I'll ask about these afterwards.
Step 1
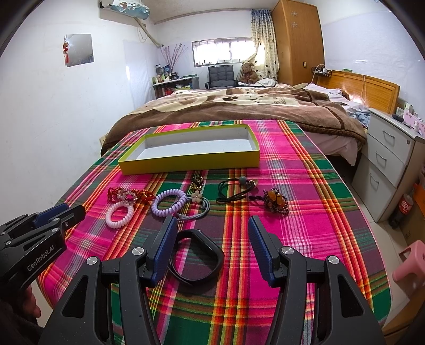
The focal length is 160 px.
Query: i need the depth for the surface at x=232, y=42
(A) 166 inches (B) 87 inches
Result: (B) 87 inches
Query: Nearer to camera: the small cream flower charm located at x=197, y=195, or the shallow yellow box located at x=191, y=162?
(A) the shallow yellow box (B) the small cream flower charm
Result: (B) the small cream flower charm
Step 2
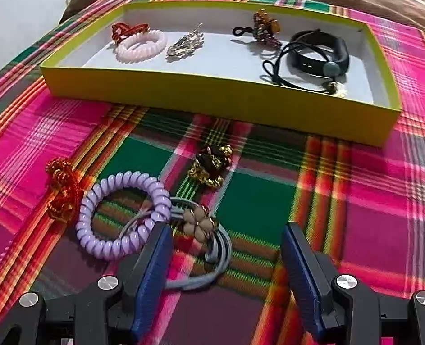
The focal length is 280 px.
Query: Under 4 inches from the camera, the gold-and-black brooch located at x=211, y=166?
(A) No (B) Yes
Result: (A) No
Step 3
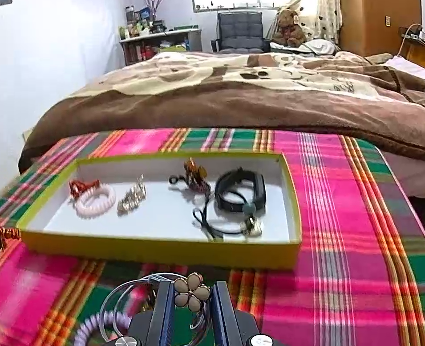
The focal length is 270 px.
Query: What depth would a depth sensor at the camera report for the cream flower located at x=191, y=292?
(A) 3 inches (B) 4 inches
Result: (B) 4 inches
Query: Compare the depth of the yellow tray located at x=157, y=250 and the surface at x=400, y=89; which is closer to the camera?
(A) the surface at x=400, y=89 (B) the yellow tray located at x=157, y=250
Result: (B) the yellow tray located at x=157, y=250
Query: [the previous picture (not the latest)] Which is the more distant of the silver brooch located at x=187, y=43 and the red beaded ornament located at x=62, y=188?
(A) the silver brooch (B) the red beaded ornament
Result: (A) the silver brooch
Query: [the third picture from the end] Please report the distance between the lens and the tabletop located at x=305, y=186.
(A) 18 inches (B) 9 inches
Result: (B) 9 inches
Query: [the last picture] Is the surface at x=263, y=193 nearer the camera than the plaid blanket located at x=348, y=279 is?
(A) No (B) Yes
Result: (A) No
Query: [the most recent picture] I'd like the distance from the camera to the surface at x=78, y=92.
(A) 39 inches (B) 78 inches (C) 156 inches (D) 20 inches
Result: (A) 39 inches
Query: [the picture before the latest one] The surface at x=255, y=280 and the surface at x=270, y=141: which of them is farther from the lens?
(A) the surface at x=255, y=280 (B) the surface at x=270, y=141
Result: (B) the surface at x=270, y=141
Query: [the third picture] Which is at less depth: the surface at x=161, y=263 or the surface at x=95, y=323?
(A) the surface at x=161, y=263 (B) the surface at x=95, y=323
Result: (B) the surface at x=95, y=323
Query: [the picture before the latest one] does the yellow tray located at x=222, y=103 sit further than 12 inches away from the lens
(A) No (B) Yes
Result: (A) No
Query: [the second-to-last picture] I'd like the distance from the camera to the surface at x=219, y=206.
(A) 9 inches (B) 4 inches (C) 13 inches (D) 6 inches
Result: (D) 6 inches
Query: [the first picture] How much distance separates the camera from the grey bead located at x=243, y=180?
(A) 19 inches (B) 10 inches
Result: (B) 10 inches
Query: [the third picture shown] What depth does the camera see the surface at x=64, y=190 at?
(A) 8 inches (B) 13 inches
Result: (B) 13 inches
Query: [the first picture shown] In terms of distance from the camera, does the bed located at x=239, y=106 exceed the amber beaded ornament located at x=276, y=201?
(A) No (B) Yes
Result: (B) Yes
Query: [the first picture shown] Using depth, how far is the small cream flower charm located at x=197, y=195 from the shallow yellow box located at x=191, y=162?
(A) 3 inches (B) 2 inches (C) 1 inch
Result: (A) 3 inches
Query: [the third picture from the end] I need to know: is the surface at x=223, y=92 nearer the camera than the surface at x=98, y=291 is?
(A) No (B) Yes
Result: (A) No
